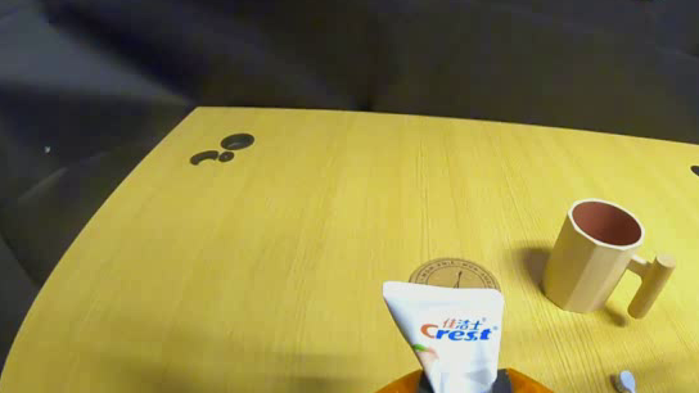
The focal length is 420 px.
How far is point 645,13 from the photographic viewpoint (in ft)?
1.546

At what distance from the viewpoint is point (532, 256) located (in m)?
0.413

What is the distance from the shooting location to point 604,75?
0.572 meters

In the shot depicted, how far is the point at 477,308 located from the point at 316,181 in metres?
0.421

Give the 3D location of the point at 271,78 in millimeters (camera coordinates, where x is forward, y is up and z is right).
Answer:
(662, 219, -139)

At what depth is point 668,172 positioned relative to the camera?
1.849 feet

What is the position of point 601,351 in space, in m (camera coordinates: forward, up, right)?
(0.298, -0.165, 0.220)

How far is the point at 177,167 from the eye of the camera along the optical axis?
0.570 m

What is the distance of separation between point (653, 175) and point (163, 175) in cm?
77.7

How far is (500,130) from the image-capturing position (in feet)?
2.204

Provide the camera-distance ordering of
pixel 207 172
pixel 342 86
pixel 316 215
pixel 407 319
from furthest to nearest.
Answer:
pixel 342 86 > pixel 207 172 > pixel 316 215 > pixel 407 319

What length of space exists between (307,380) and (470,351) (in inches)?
8.59

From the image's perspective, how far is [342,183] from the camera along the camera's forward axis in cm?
53.8

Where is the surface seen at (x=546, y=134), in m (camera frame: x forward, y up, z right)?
(0.662, 0.130, 0.345)

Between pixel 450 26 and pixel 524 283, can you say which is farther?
pixel 450 26

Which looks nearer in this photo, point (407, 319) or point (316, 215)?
point (407, 319)

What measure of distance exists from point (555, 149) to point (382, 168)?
0.988 ft

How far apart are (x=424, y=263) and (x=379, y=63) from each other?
0.384 m

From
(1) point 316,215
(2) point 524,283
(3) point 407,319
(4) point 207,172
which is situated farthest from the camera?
(4) point 207,172

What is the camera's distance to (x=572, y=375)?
282mm

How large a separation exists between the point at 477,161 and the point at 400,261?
0.860ft

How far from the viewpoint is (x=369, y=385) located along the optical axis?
293 mm

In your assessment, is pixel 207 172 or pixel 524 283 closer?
pixel 524 283
